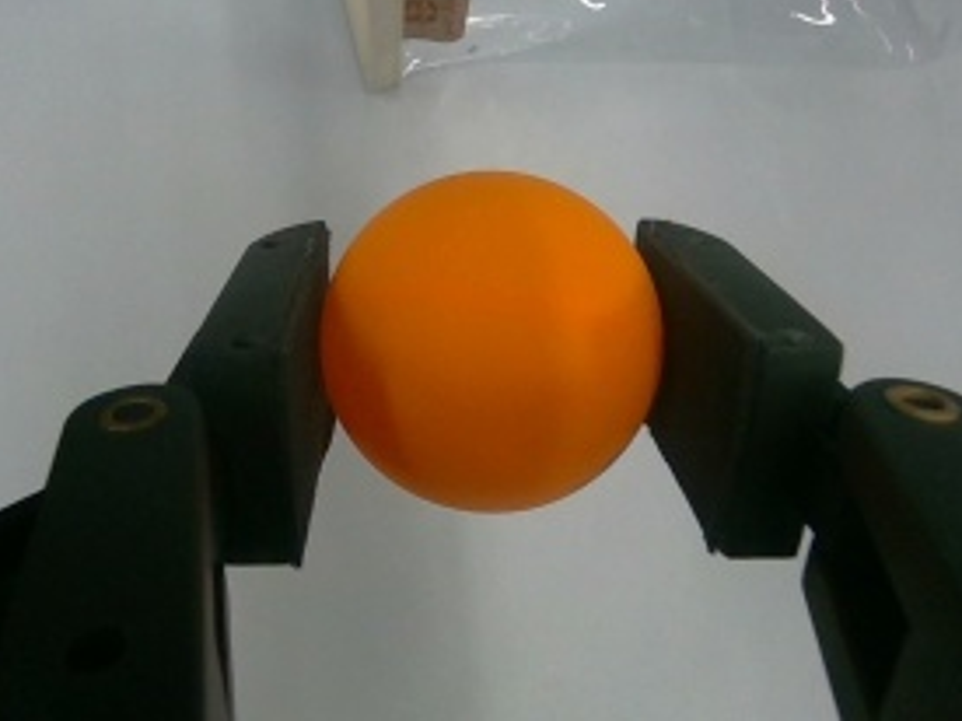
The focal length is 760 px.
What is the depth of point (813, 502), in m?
0.080
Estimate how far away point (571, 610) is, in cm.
22.7
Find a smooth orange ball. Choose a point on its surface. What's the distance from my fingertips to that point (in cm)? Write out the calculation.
Where the fingertips would meet: at (488, 359), depth ≈ 11.2 cm
Smooth orange ball: at (494, 313), depth ≈ 8.9 cm
Forward = object depth - fingertip depth = 8.9 - 11.2 = -2.3 cm
Right of the fingertips ≈ -0.1 cm
Down from the fingertips ≈ -0.7 cm
Straight-line distance = √(forward² + right² + down²) = √((-2.3)² + (-0.1)² + (-0.7)²) = 2.4 cm
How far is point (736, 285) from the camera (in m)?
0.089
